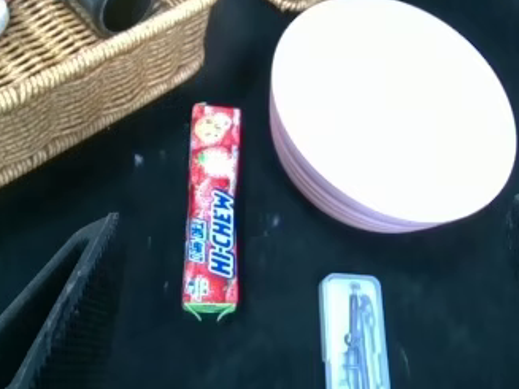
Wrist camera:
Question: Would the red candy pack located at column 215, row 142 make it through a 1 cm-wide passage? Reply YES or NO.
Answer: NO

